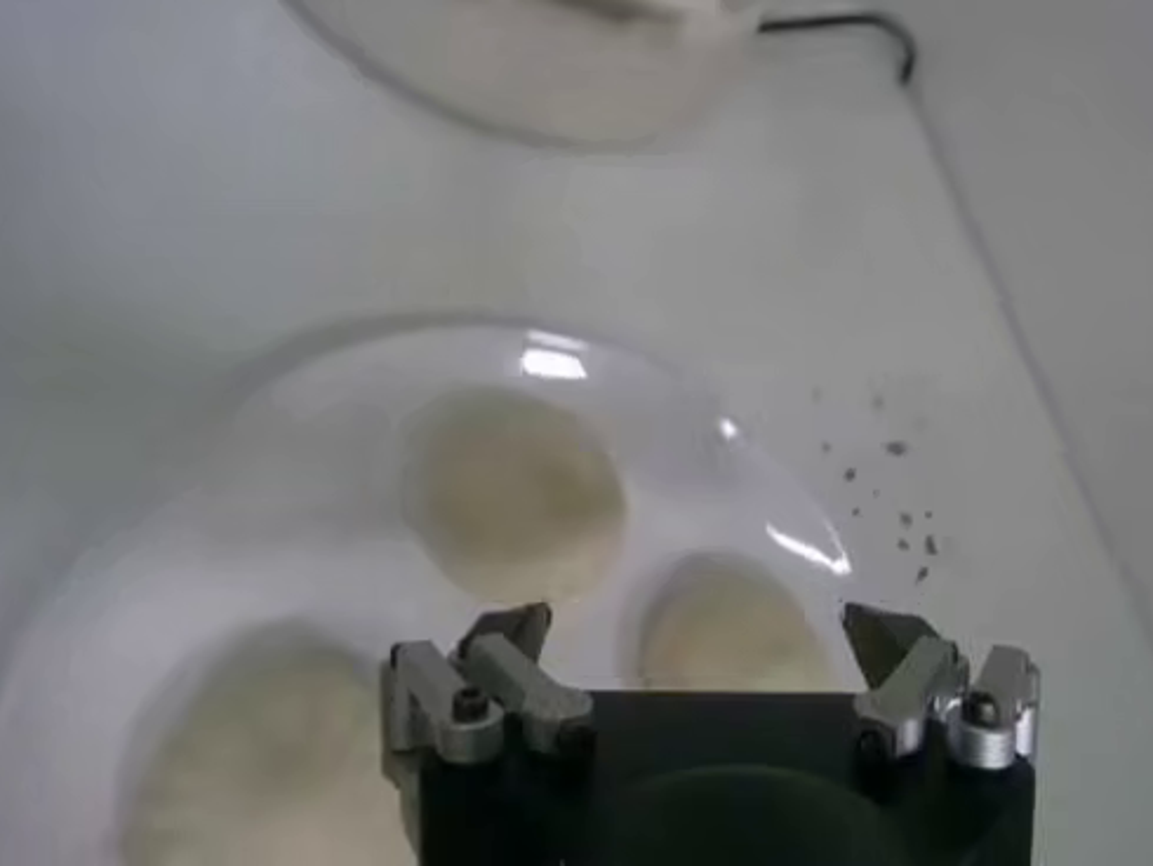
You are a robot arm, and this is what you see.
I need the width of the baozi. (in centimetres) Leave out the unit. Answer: 8.9
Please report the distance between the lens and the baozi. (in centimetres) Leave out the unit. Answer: 30.6
